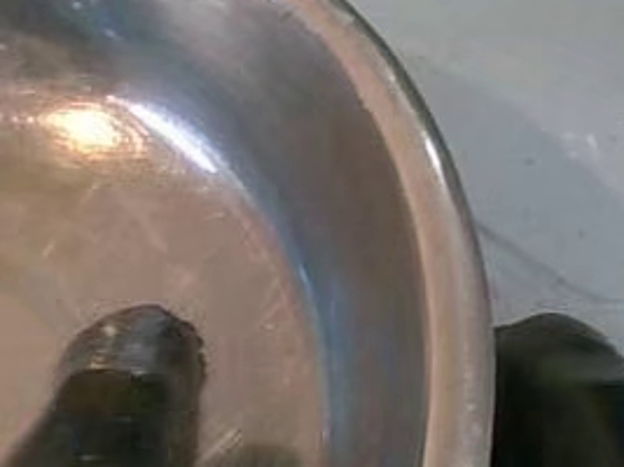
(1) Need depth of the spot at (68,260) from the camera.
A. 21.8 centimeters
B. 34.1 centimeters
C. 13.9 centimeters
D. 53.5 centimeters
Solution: C. 13.9 centimeters
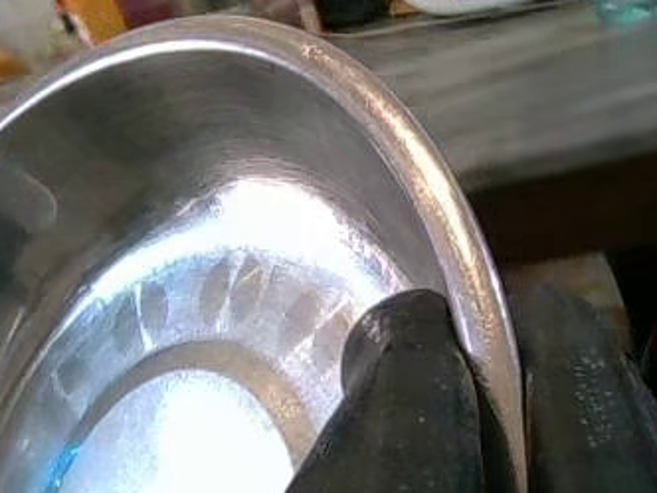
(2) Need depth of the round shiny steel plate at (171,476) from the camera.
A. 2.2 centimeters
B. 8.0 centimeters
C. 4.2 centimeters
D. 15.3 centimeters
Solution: D. 15.3 centimeters
